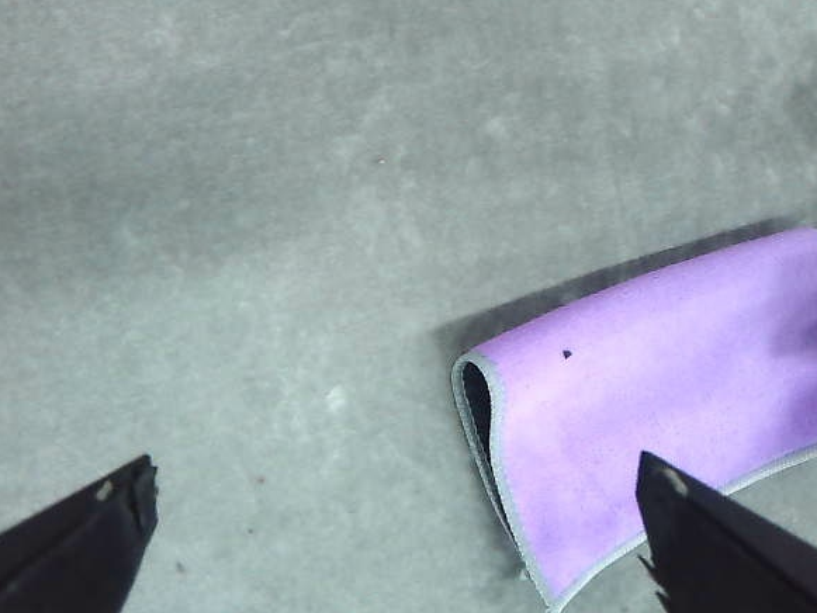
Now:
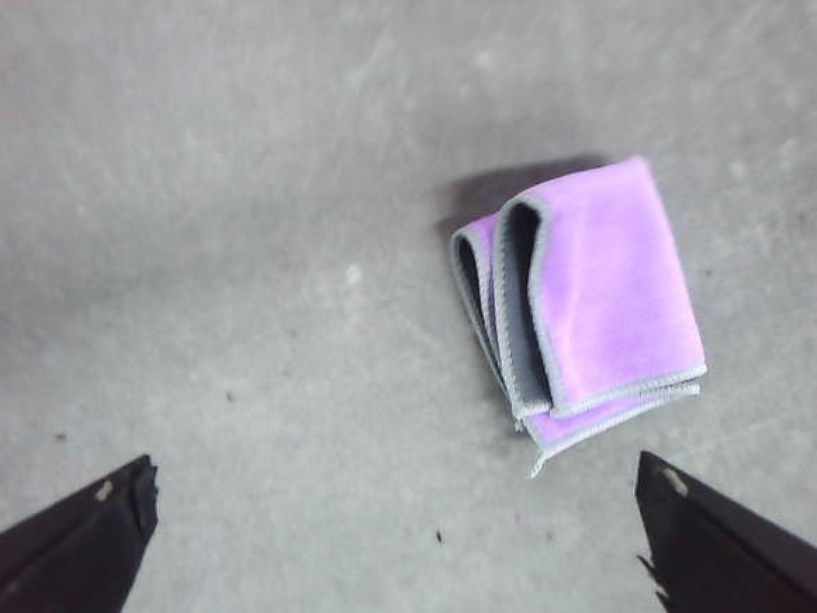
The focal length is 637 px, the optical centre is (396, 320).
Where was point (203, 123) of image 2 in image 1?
[146, 212]
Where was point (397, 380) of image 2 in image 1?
[383, 524]
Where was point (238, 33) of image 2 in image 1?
[193, 88]
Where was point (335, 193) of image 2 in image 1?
[315, 299]
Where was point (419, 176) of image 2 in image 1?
[416, 274]
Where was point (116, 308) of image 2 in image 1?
[30, 468]
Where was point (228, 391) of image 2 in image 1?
[178, 560]
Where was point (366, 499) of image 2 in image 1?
out of view
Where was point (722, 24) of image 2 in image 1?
[752, 83]
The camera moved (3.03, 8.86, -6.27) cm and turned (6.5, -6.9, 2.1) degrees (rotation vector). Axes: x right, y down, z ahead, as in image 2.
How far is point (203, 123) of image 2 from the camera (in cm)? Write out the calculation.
Match in image 1: (146, 212)
Lens distortion: small
Corrected for the turn = (146, 212) rotated by (-6.5, 6.9, -2.1) degrees = (231, 295)
Shift in y = 295 - 123 = 172 px
Pixels from centre = 295 - 320 = -25 px
Depth = (focal length × move down - pixels from centre × move ahead) / shift = (637 × 8.86 - (-25) × (-6.27)) / 172 = (5643.82 - 156.75) / 172 = 5487.07 / 172 = 31.9 cm
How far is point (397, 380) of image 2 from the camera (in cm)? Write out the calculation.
Match in image 1: (383, 524)
Lens distortion: small
Corrected for the turn = (383, 524) rotated by (-6.5, 6.9, -2.1) degrees = (470, 607)
Shift in y = 607 - 380 = 227 px
Pixels from centre = 607 - 320 = 287 px
Depth = (focal length × move down - pixels from centre × move ahead) / shift = (637 × 8.86 - 287 × (-6.27)) / 227 = (5643.82 - (-1799.49)) / 227 = 7443.31 / 227 = 32.8 cm
